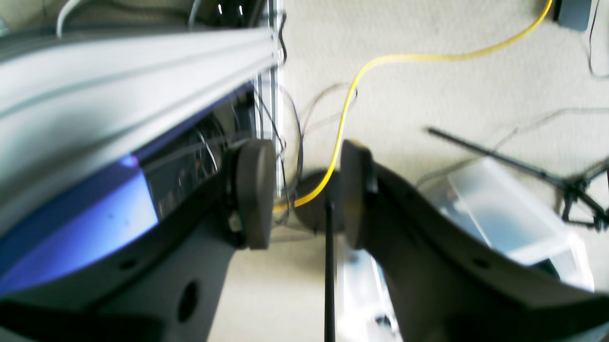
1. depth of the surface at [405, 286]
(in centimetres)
Roughly 7.5 cm from the viewpoint.
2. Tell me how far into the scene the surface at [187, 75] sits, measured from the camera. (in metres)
0.223 m, roughly.
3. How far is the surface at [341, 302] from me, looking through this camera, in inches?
25.5 in from the camera.
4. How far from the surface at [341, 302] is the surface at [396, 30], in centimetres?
Around 64.9 cm.
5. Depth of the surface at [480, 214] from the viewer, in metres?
The surface at [480, 214] sits about 0.578 m away.
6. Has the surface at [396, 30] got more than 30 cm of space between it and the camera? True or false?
True
